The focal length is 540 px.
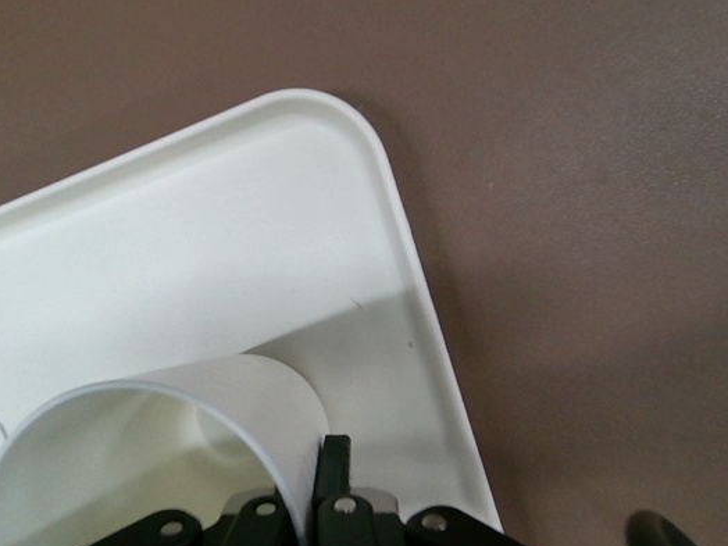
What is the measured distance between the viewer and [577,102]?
0.171 meters

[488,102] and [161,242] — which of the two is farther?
[161,242]

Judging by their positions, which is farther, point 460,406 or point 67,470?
point 460,406

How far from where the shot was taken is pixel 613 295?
6.78 inches

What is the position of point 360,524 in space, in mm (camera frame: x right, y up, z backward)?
(-1, -52, -111)

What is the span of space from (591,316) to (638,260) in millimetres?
23

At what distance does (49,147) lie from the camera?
0.211 m

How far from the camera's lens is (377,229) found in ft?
0.601

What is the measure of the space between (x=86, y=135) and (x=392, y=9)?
0.127m

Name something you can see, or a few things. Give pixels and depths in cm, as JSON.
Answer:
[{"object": "tray", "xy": [184, 252], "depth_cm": 19.9}, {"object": "grip", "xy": [321, 477], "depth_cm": 13.5}]

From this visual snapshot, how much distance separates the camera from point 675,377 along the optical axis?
0.558ft

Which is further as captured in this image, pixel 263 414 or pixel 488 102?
pixel 488 102

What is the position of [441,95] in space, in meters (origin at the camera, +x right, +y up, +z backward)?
(0.026, 0.059, -0.179)

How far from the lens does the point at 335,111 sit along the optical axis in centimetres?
17.6

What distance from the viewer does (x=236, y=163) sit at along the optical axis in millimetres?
192

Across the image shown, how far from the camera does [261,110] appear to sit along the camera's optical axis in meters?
0.182

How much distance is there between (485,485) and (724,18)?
16.2cm

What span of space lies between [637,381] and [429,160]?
0.320 feet
